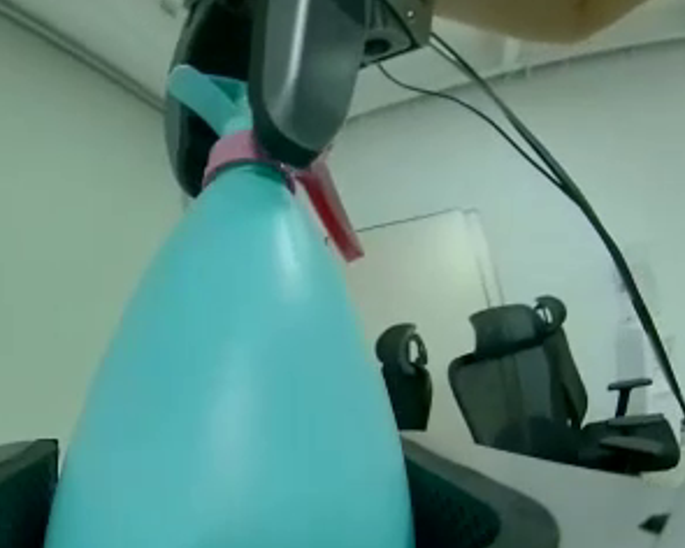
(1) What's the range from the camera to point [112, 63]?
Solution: Roughly 1.30 m.
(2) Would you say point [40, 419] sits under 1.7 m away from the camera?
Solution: Yep.
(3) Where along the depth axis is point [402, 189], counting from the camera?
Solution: Around 2.58 m.
